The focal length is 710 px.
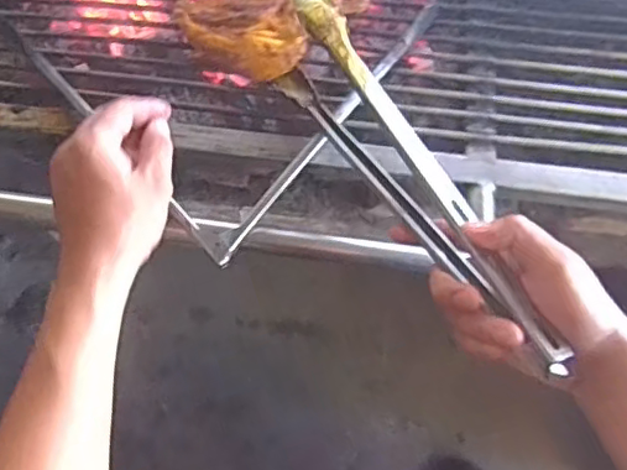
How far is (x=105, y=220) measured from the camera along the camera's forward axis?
1.411 ft

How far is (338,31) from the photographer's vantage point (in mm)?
577

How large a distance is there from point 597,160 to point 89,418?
18.79 inches

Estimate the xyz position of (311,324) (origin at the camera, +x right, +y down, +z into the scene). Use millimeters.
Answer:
(-15, 186, 1522)

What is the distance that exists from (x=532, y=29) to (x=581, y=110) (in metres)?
0.09

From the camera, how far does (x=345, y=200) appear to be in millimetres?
834

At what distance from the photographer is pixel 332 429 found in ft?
4.80

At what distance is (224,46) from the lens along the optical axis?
0.63 meters

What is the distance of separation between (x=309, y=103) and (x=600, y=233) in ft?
1.29

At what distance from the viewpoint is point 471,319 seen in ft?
1.66

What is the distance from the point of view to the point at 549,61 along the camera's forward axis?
693 mm

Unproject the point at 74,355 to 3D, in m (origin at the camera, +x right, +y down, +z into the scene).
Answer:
(-0.141, 0.072, 0.405)

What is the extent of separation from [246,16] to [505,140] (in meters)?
0.25

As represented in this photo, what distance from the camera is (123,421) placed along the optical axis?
52.90 inches

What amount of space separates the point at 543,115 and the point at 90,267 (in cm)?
43.8

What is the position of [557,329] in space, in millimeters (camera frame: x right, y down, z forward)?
(148, 58, 490)

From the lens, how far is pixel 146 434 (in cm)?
135.9
